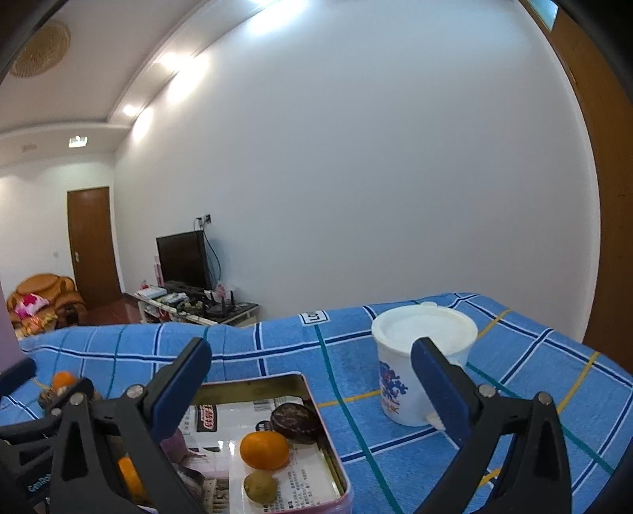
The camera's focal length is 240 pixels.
Depth to pixel (207,263), please.
=> 1.76 metres from the camera.
How far off is pixel (277,159) from whoever took this picture?
=> 1.30 metres.
Distance of pixel (327,401) from camera < 0.1 metres?
=> No.
Say the depth of pixel (296,241).
=> I'd estimate 1.35 metres.
Tell me the distance from the camera to pixel (207,183).
=> Its depth is about 1.66 metres.
I need to know: is pixel (280,264) over 0.6 metres from the camera?
=> Yes.
